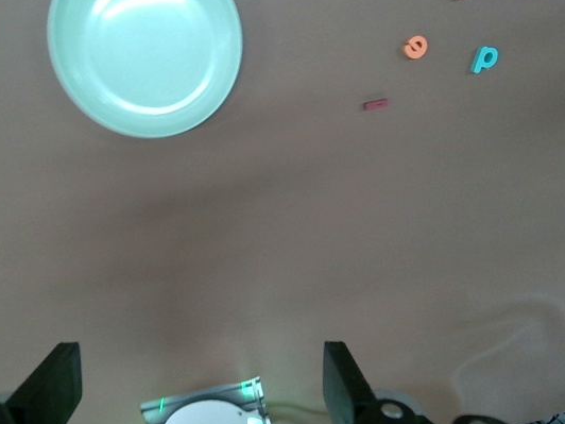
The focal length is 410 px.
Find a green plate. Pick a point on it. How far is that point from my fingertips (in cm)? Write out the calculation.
Where the fingertips would meet: pixel (203, 350), depth ≈ 16.4 cm
Green plate: pixel (144, 33), depth ≈ 44.0 cm
Ahead = object depth - fingertip depth = 44.0 - 16.4 = 27.6 cm
Right of the fingertips ≈ -8.0 cm
Down from the fingertips ≈ -23.5 cm
Total distance = √(ahead² + right² + down²) = √(27.6² + (-8.0)² + (-23.5)²) = 37.1 cm
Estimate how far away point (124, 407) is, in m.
0.634
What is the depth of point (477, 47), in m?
0.494
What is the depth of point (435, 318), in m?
0.639
